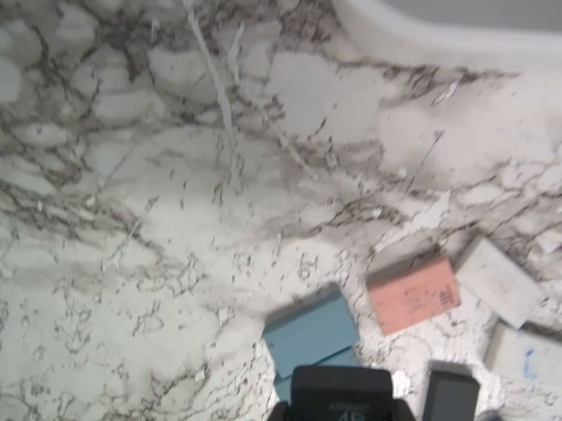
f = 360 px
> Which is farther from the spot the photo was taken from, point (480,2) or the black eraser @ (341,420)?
point (480,2)
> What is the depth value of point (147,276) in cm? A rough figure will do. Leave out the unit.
19
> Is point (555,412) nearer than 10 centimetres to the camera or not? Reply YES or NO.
NO
